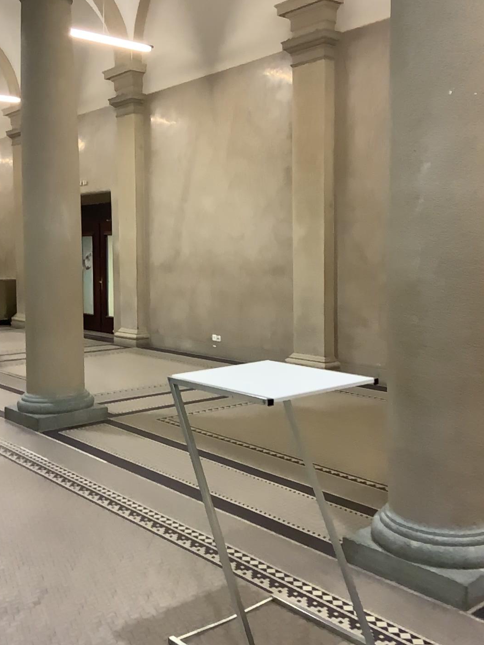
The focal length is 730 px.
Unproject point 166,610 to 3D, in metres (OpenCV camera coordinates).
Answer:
(-0.34, 1.27, 3.30)

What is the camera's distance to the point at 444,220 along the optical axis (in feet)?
11.1

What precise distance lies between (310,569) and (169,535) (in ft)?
2.78

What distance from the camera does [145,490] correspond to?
4842 mm

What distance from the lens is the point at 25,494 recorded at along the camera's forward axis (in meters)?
4.76

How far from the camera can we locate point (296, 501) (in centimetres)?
468

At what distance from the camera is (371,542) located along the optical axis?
3.72 m

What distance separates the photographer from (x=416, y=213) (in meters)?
3.46

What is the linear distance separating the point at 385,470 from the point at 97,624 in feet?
5.24

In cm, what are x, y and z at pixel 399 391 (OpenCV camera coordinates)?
(78, 34, 367)

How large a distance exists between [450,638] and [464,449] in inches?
32.8

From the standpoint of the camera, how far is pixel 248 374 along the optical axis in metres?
2.98

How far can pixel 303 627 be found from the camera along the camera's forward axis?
3119mm

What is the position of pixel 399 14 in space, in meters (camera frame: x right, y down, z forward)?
(0.76, -1.48, 3.46)

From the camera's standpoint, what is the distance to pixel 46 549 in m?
3.94

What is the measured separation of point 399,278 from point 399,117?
78 centimetres
